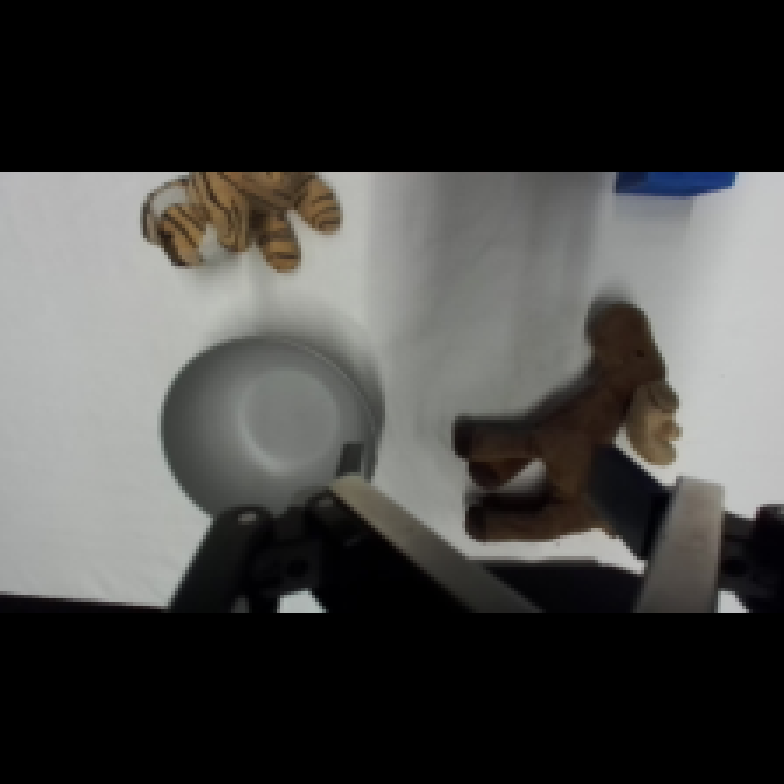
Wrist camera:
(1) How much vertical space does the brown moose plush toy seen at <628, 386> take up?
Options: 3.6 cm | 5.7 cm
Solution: 5.7 cm
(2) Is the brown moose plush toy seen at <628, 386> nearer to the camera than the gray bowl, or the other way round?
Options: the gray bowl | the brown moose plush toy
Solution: the brown moose plush toy
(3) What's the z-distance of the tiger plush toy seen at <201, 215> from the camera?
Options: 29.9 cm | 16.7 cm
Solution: 29.9 cm
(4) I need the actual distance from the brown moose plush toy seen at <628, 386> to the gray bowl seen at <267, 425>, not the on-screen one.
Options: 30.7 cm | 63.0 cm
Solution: 30.7 cm
